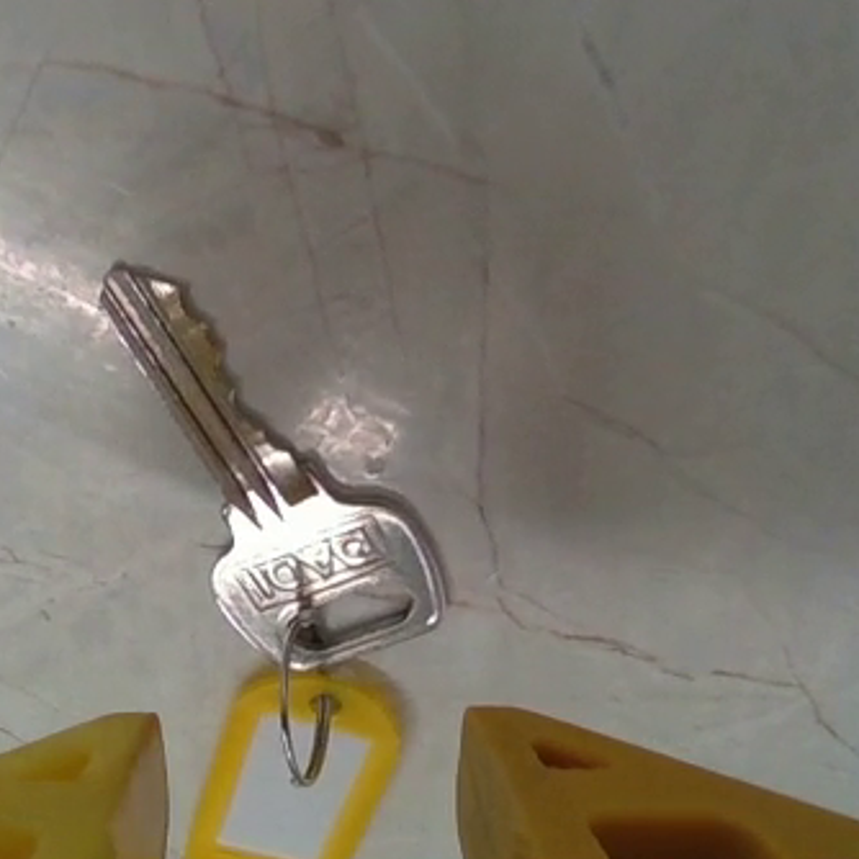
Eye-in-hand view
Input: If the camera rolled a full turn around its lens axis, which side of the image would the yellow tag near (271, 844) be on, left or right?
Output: left
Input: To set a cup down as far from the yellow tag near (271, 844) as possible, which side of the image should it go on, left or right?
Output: right
